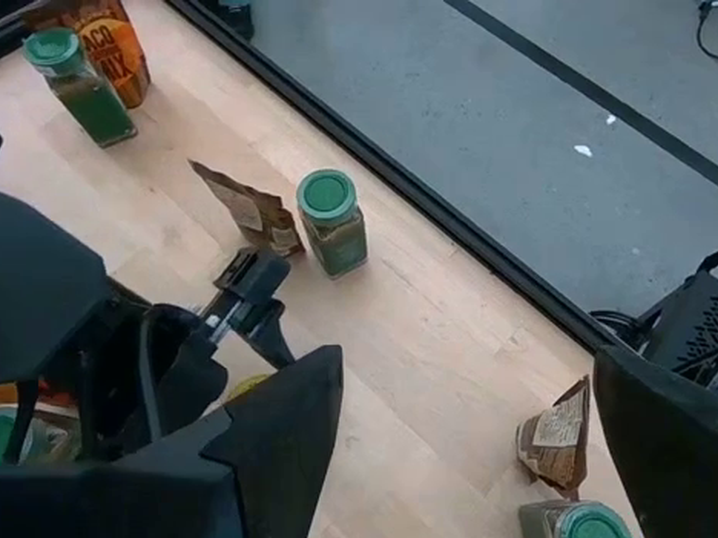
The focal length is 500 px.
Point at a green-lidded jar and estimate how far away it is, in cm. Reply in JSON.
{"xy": [83, 89], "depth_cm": 44.8}
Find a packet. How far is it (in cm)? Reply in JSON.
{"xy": [263, 219], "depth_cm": 40.9}
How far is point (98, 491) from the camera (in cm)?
3.7
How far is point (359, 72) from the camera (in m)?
1.681
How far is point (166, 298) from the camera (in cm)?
45.0
